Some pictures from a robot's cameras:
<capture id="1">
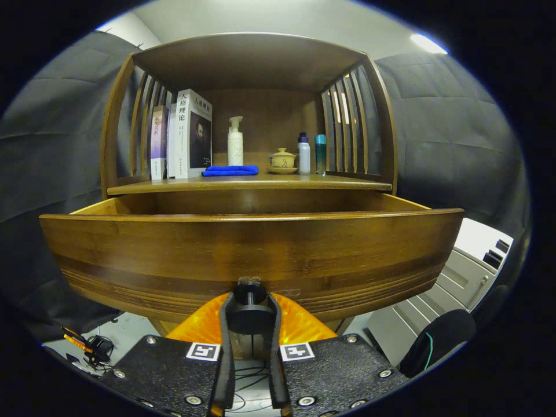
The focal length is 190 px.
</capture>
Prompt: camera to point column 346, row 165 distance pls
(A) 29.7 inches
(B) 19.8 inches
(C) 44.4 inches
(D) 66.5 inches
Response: B

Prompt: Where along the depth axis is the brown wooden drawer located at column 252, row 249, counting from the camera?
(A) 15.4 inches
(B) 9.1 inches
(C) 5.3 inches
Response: C

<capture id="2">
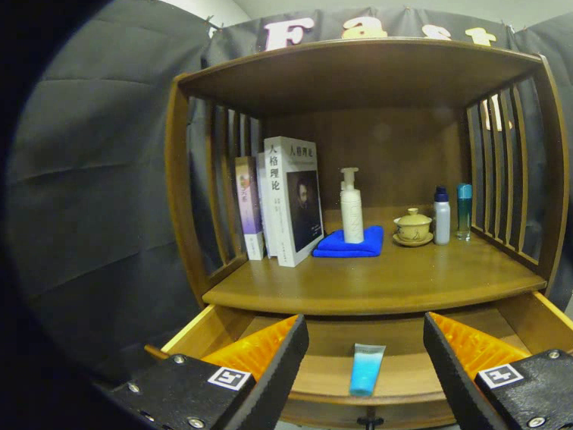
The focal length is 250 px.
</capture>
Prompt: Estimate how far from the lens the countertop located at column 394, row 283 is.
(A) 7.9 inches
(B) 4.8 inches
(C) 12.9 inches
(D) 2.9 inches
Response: C

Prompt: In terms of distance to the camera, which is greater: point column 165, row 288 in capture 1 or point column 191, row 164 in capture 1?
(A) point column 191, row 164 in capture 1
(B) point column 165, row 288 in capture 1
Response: A

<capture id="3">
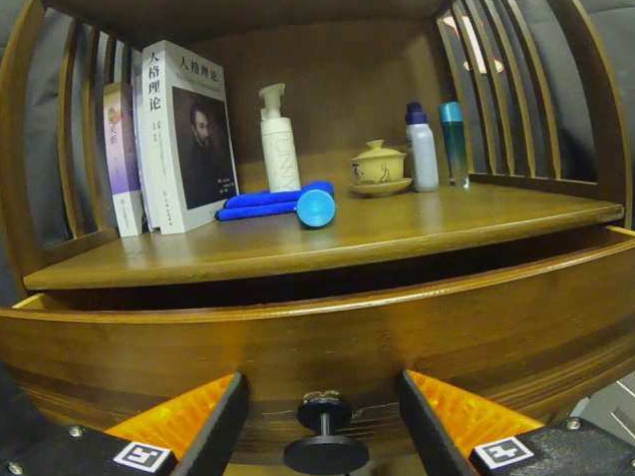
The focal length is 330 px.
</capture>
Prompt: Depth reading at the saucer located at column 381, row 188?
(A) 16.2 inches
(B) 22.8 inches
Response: A

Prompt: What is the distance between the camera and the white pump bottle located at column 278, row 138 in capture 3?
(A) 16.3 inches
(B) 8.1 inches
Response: A

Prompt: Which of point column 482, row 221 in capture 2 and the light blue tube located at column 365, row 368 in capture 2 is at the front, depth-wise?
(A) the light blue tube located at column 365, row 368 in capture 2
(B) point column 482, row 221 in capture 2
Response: A

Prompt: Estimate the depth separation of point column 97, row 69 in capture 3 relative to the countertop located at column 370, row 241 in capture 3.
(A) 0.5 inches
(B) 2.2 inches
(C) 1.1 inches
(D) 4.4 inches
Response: D

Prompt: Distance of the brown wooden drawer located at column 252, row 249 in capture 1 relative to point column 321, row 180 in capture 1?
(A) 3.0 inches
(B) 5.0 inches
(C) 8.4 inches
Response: C

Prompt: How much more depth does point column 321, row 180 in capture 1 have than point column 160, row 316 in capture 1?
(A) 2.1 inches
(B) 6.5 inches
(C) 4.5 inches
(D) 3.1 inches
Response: B

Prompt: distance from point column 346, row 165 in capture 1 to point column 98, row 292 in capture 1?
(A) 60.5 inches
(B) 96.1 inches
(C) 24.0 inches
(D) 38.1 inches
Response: C

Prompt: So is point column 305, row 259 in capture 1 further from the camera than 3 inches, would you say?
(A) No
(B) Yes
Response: B

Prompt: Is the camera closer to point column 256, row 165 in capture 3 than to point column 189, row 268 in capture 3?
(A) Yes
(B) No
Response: B

